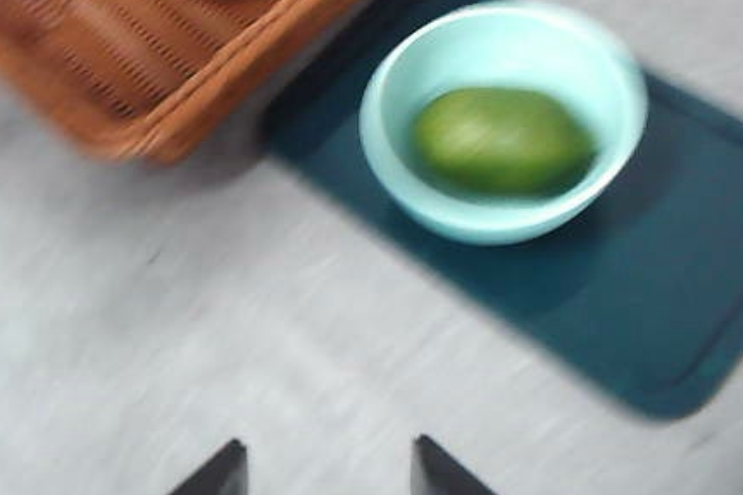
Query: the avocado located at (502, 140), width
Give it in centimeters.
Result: 5 cm
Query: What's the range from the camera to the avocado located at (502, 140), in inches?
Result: 14 in
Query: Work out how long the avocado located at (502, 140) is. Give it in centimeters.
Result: 8 cm
